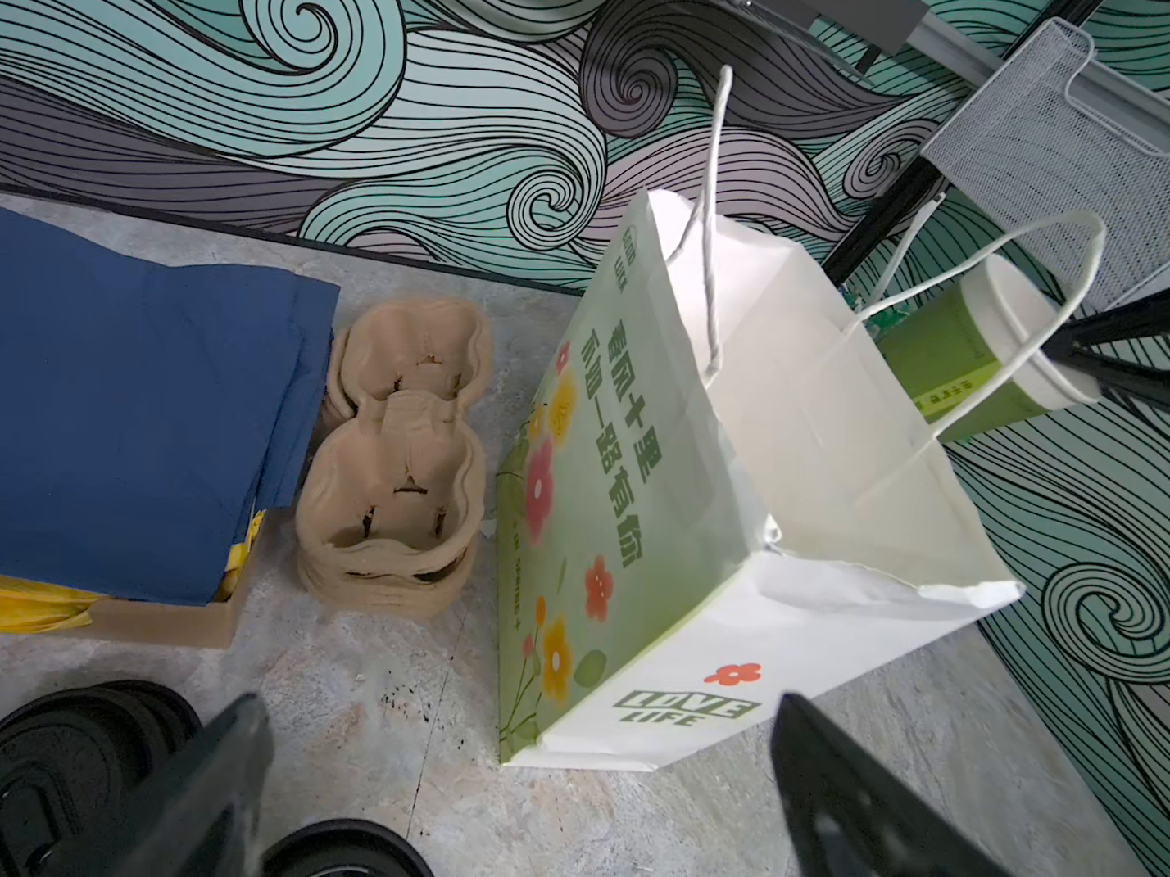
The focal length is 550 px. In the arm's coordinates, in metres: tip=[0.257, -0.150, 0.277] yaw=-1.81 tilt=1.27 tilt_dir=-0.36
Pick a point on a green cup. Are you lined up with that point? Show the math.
Green cup: pixel (989, 315)
Where the gripper would land if lowered vertically: (358, 863)
Offset right in the picture ≈ 0.278 m
Offset up in the picture ≈ 0.217 m
Picture right, in the arm's axes = (cos(yaw), sin(yaw)) = (cos(-1.81), sin(-1.81)) = (-0.237, -0.972)
Picture up, in the arm's axes = (-sin(yaw), cos(yaw)) = (0.972, -0.237)
Move = offset right · picture right + offset up · picture up = 0.278 · (-0.237, -0.972) + 0.217 · (0.972, -0.237) = (0.145, -0.322) m
Target = tip + move = (0.257, -0.150) + (0.145, -0.322) = (0.402, -0.472) m
Distance to move = √(0.145² + (-0.322)²) = 0.353 m
Lined up (within 0.02 m)? 0.353 ≥ 0.02, so no
